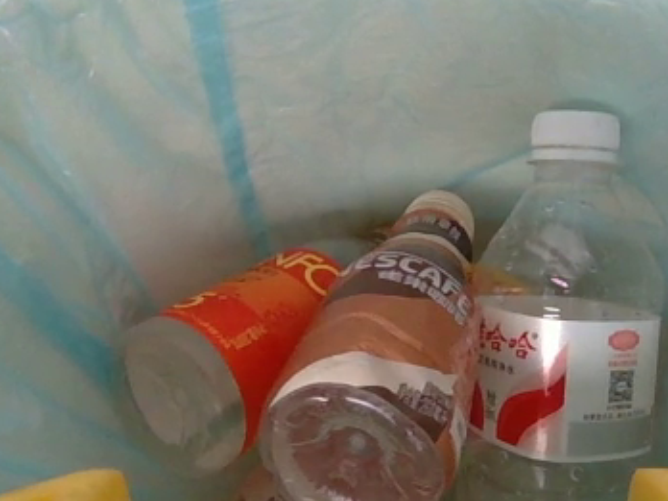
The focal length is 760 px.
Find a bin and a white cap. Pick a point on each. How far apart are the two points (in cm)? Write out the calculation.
Bin: at (321, 31), depth ≈ 26.7 cm
White cap: at (563, 135), depth ≈ 28.3 cm
Offset across the image ≈ 9.6 cm
Depth offset = 28.3 − 26.7 = 1.6 cm
Total distance = √(offset across the image² + depth offset²) = √(9.6² + 1.6²) = 9.7 cm
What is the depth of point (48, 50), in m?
0.213
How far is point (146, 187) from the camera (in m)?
0.260
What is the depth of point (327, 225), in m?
0.341
